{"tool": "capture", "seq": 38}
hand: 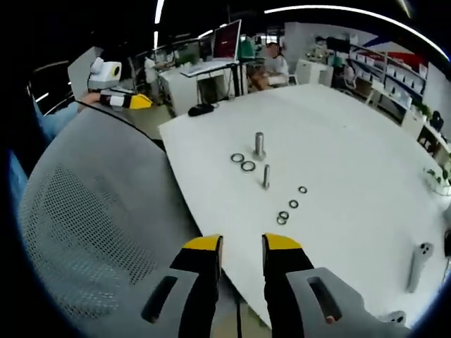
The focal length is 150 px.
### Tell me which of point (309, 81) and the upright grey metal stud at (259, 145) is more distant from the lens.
Point (309, 81)

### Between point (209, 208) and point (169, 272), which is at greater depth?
Point (209, 208)

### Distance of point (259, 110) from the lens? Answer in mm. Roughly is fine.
Around 564 mm

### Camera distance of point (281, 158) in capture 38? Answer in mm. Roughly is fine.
Around 359 mm

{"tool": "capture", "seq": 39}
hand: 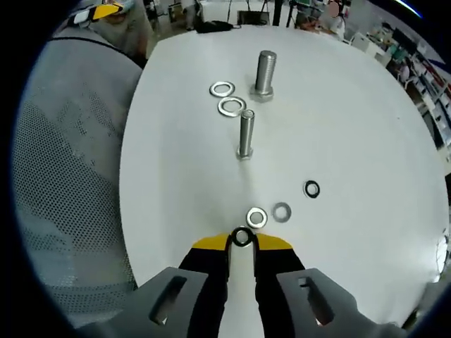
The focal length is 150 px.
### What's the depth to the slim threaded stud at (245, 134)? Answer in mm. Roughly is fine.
Around 112 mm

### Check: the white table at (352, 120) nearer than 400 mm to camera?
Yes

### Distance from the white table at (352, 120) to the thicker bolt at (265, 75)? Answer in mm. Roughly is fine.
Around 164 mm

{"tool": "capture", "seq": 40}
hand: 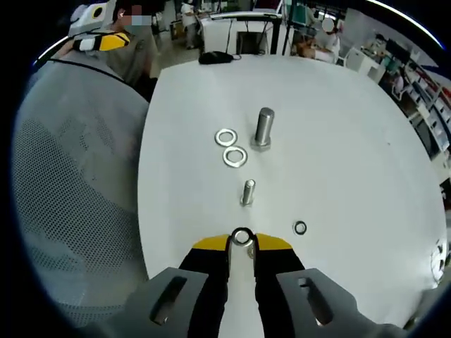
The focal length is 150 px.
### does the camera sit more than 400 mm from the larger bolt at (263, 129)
No

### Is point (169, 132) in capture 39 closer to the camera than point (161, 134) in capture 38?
Yes

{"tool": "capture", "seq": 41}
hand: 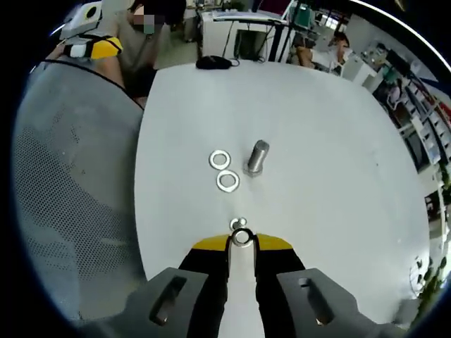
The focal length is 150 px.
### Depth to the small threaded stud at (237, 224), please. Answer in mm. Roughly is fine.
Around 202 mm

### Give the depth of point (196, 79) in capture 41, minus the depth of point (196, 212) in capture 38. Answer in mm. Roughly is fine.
76 mm

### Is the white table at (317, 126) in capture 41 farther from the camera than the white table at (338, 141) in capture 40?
Yes

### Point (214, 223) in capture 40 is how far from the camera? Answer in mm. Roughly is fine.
Around 176 mm

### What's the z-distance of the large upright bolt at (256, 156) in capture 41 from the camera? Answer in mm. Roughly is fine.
Around 197 mm

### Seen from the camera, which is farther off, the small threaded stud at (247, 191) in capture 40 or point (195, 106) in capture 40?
Point (195, 106) in capture 40

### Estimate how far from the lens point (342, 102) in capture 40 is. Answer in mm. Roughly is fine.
Around 316 mm

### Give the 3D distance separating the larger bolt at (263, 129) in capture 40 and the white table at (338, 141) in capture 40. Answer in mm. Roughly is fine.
Around 176 mm

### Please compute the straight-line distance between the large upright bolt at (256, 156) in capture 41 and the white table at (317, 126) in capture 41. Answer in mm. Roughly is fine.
Around 231 mm

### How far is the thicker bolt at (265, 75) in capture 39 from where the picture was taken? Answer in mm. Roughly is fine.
Around 143 mm

